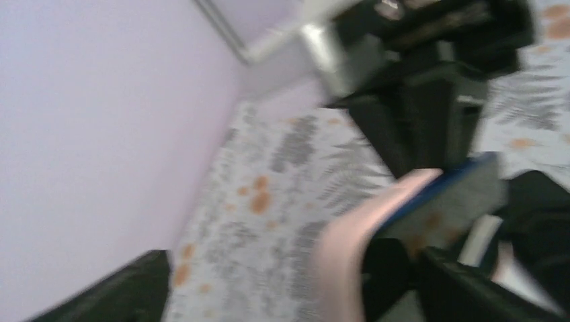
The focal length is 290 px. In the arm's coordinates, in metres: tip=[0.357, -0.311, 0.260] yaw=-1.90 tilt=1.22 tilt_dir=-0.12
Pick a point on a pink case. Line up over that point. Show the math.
Pink case: pixel (343, 255)
Going straight down, the gripper lands: below the image
Gap right in the image ~ 0.021 m
Gap up in the image ~ -0.006 m, after correcting for the viewing angle (in raw pixels, the point is above the landing spot)
Image right, in the arm's axes = (cos(yaw), sin(yaw)) = (cos(-1.90), sin(-1.90)) = (-0.323, -0.946)
Image up, in the arm's axes = (-sin(yaw), cos(yaw)) = (0.946, -0.323)
Move = gap right * image right + gap up * image up = 0.021 * (-0.323, -0.946) + (-0.006) * (0.946, -0.323) = (-0.012, -0.018) m
Target = tip + move = (0.357, -0.311) + (-0.012, -0.018) = (0.345, -0.329) m
Distance to move = sqrt((-0.012)**2 + (-0.018)**2) = 0.022 m
Lined up already (within 0.02 m)? 0.022 >= 0.02, so no
